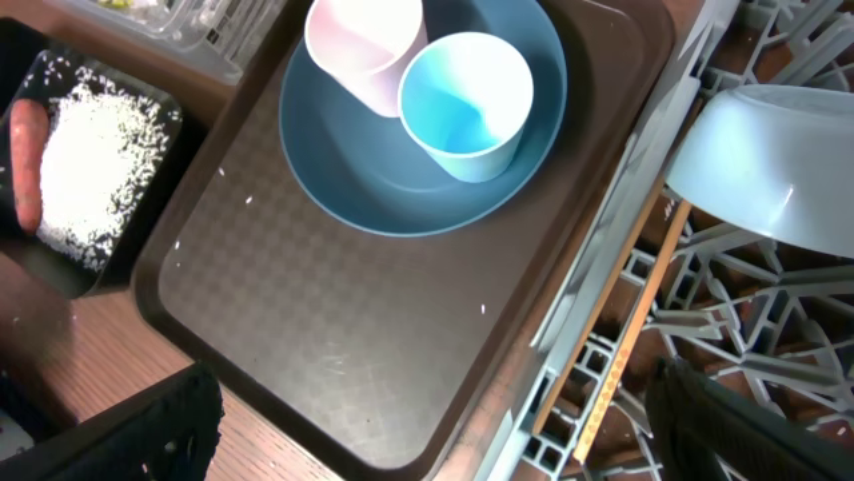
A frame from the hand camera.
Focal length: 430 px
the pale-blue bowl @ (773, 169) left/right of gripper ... right
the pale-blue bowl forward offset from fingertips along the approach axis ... 0.107 m
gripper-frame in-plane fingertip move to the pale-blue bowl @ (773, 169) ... right 0.148 m and up 0.023 m
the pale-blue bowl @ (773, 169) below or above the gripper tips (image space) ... above
